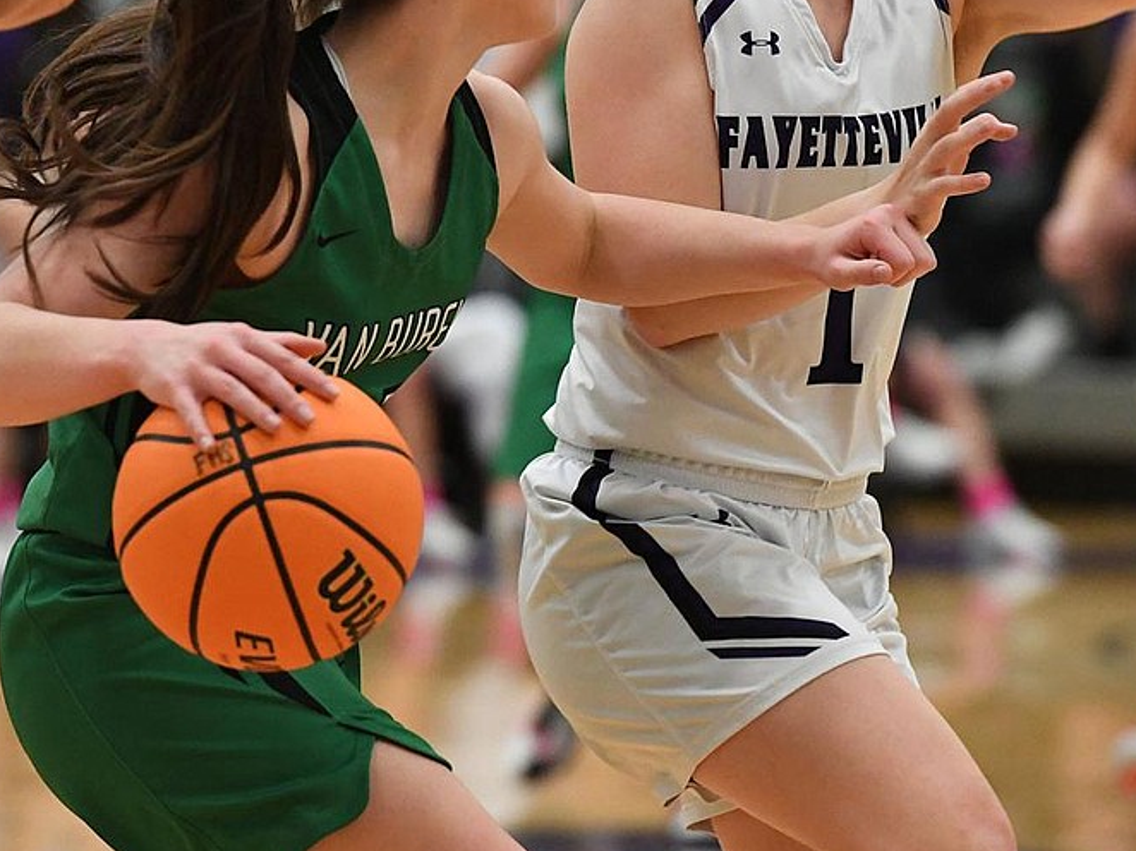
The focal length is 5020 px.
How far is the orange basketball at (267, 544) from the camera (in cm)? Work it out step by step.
Opposite edges: (110, 522), (425, 522)
True size ≈ 30.1 cm
Apparent size = 425 − 110 = 315 px
Depth = focal length × true size / apparent size = 5020 × 30.1 / 315 = 479.7 cm
